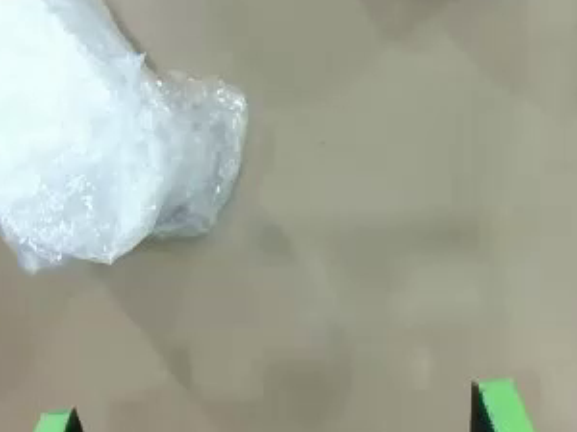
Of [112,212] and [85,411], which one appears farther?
[85,411]

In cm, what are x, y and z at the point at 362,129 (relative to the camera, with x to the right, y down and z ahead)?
(2.7, -3.1, 25.1)

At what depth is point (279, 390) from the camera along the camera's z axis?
0.805 feet

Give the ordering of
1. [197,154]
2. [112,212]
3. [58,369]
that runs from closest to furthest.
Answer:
[112,212], [197,154], [58,369]

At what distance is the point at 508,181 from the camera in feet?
0.797

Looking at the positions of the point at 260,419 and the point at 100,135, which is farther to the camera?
the point at 260,419

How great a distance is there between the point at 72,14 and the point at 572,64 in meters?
0.178

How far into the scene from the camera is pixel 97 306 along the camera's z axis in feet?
0.843

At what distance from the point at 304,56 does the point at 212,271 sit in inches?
3.42

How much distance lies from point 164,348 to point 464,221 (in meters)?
0.118

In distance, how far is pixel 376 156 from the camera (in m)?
0.250

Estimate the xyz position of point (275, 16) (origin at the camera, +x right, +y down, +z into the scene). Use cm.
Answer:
(-0.5, -7.6, 26.0)

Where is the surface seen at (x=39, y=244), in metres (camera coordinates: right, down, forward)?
(-0.067, 0.008, 0.180)

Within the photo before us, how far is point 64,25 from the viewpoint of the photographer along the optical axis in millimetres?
190

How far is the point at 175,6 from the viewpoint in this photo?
265 mm

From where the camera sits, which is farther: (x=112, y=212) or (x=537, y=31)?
(x=537, y=31)

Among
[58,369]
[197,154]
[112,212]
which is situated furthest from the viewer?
[58,369]

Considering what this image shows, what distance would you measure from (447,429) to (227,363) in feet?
0.270

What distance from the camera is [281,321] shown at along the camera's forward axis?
248 millimetres

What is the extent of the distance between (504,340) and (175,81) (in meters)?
0.154

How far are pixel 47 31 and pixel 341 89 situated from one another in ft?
0.363

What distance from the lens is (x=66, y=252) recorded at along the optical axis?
6.98 inches

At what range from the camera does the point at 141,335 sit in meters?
0.254
